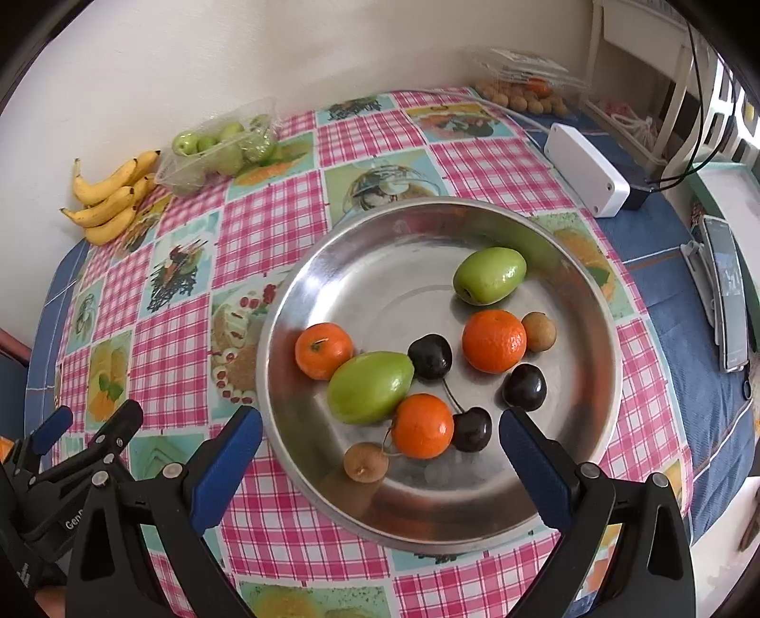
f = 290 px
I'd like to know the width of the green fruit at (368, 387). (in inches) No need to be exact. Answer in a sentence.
It's about 2 inches across.
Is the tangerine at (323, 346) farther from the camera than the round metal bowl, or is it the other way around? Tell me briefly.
The round metal bowl.
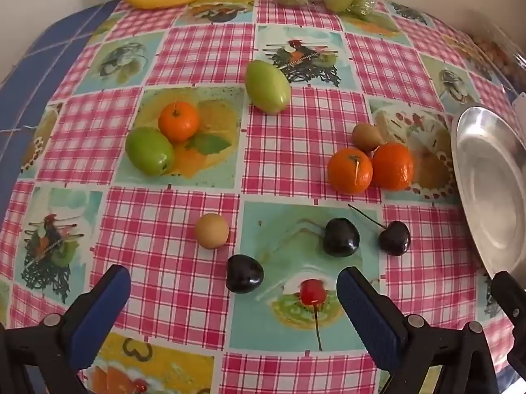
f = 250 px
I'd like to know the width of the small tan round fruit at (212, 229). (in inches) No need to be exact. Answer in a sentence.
It's about 1 inch across.
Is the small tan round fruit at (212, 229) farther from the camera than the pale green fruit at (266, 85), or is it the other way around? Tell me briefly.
The pale green fruit.
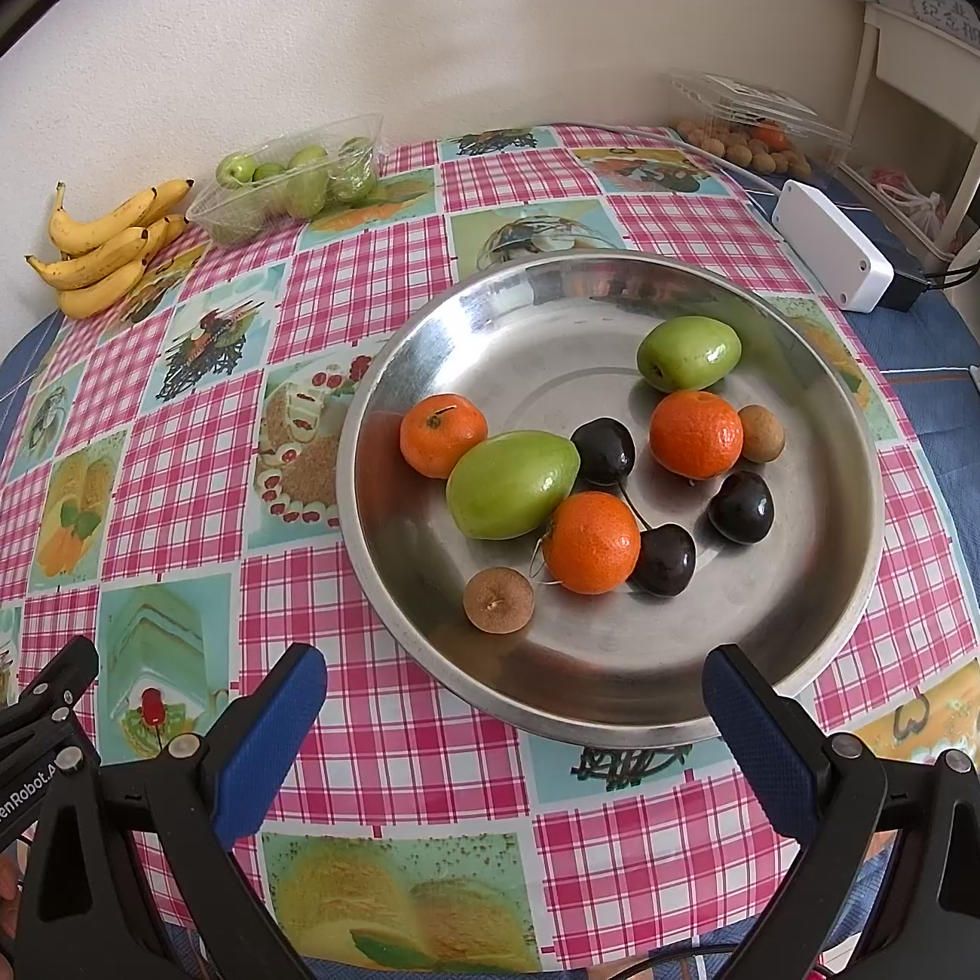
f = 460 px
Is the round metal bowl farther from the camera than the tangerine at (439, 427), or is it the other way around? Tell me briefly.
The round metal bowl.
